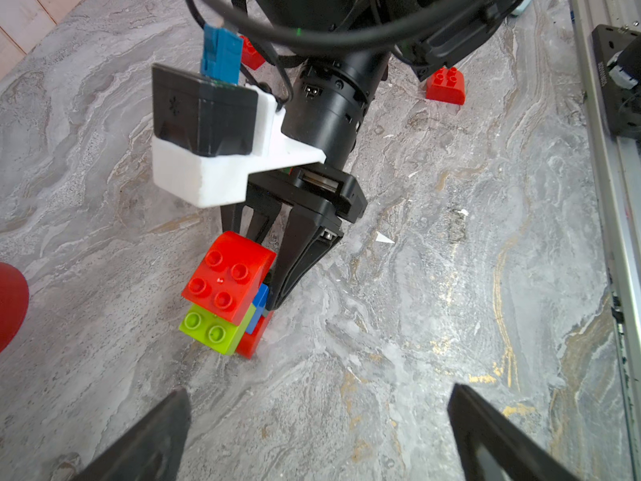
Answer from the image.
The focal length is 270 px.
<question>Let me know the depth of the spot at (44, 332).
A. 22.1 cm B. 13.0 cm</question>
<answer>A. 22.1 cm</answer>
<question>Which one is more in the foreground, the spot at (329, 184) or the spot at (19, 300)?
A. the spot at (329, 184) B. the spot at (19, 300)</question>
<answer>A. the spot at (329, 184)</answer>
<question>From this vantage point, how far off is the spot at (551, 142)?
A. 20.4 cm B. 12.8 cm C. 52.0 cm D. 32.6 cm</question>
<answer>D. 32.6 cm</answer>
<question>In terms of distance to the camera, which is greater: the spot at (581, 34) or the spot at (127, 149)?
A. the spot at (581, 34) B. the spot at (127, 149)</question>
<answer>A. the spot at (581, 34)</answer>
